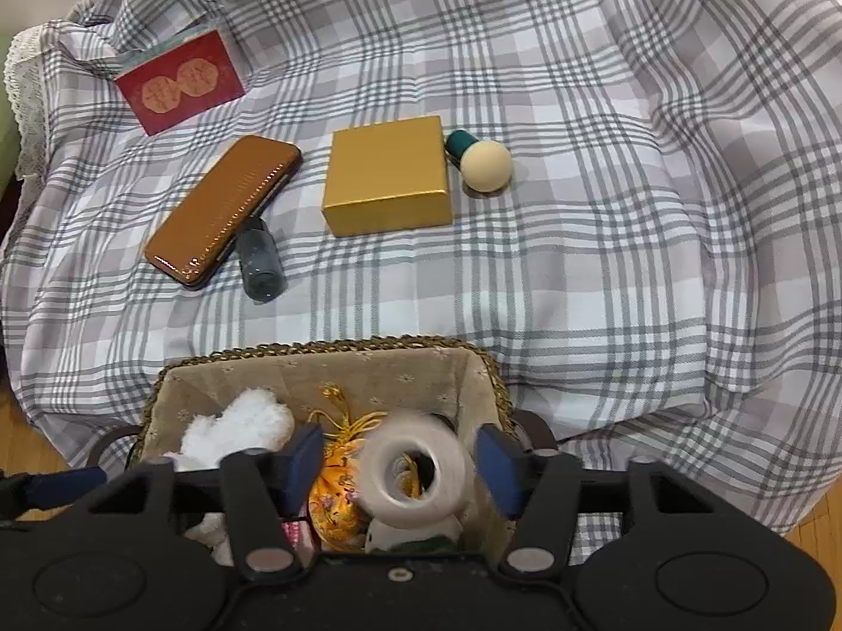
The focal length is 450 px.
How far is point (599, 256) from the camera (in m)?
0.264
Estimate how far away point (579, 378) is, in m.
0.255
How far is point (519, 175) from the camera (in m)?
0.309
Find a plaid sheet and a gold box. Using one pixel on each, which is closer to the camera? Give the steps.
Plaid sheet: at (665, 287), depth ≈ 24.3 cm
Gold box: at (386, 179), depth ≈ 28.9 cm
Compare the depths: 24.3 < 28.9
Closer to the camera: plaid sheet
